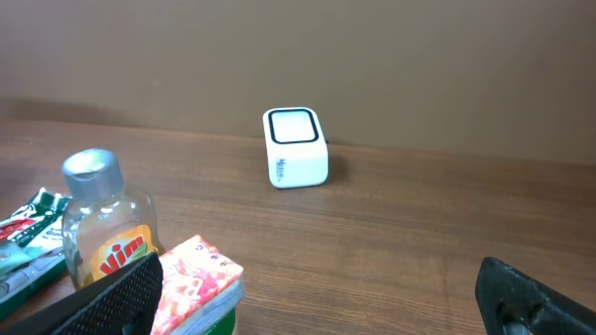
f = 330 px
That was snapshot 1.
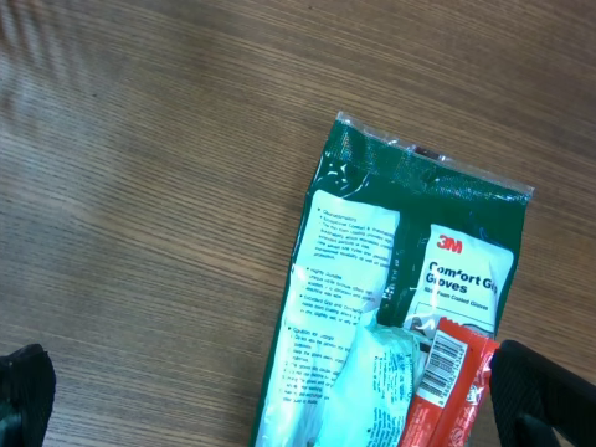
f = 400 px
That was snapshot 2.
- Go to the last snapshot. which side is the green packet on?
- right
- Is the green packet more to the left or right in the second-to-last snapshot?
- left
